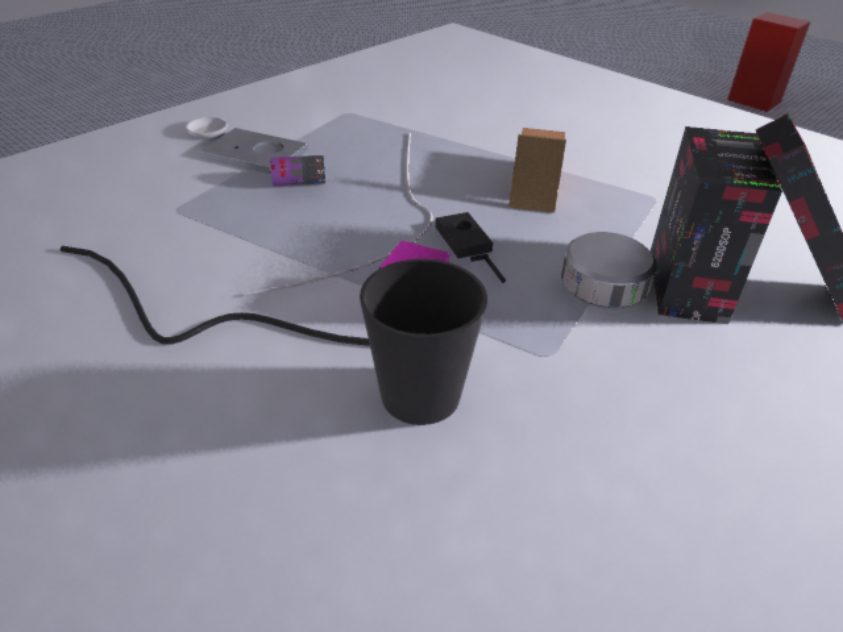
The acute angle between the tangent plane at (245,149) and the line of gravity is 90°.
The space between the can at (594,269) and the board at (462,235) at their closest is 7 centimetres.
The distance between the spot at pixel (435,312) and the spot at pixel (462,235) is 19 centimetres.
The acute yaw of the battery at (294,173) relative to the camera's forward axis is 81°.
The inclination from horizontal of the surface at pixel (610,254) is 0°.
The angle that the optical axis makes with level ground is 39°.
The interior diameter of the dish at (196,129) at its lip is 5 centimetres.
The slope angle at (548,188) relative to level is 75°.
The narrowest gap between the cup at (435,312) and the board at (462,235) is 16 centimetres.
